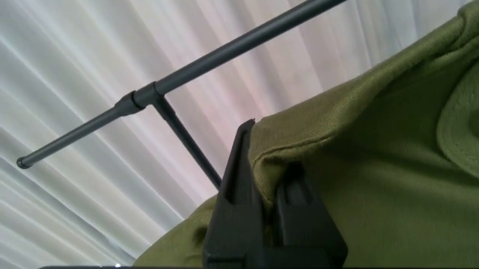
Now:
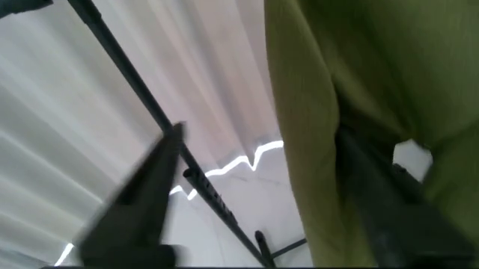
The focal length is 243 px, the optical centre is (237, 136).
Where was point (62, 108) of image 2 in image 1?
[159, 142]
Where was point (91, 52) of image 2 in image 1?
[182, 100]
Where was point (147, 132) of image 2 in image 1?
[222, 165]
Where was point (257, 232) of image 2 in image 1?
out of view
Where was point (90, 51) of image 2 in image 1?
[181, 99]
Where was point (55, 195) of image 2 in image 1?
[148, 208]
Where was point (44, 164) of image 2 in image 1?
[143, 183]
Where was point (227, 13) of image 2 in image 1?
[299, 63]
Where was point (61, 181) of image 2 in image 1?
[154, 198]
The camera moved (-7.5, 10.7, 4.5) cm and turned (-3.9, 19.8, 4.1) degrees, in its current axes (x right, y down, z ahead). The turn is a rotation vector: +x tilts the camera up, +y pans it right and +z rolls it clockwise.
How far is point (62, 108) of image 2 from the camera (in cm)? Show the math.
Same point in image 1: (159, 142)
Lens distortion: small
Corrected for the turn = (159, 142) rotated by (3.9, -19.8, -4.1) degrees = (50, 135)
Parallax in y = 135 - 108 = 27 px
Pixels from centre = 135 - 136 = -1 px
Depth = (focal length * move down - pixels from centre * move ahead) / parallax = (243 * 10.7 - (-1) * 4.5) / 27 = (2600.1 - (-4.5)) / 27 = 2604.6 / 27 = 96.5 cm
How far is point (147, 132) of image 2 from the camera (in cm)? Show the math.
Same point in image 1: (222, 165)
Lens distortion: small
Corrected for the turn = (222, 165) rotated by (3.9, -19.8, -4.1) degrees = (134, 154)
Parallax in y = 154 - 132 = 22 px
Pixels from centre = 154 - 136 = 18 px
Depth = (focal length * move down - pixels from centre * move ahead) / parallax = (243 * 10.7 - 18 * 4.5) / 22 = (2600.1 - 81) / 22 = 2519.1 / 22 = 114.5 cm
